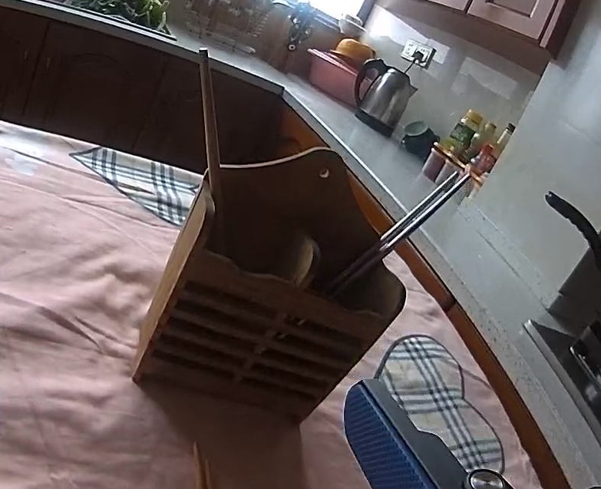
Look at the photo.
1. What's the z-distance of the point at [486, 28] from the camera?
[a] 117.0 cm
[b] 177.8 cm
a
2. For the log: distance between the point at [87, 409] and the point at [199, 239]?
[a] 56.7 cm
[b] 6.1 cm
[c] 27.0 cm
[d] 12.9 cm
d
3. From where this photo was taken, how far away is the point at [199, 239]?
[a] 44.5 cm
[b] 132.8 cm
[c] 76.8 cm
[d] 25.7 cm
d
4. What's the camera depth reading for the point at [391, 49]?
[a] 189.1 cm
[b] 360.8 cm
a
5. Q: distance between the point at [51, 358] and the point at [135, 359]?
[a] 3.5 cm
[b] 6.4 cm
b
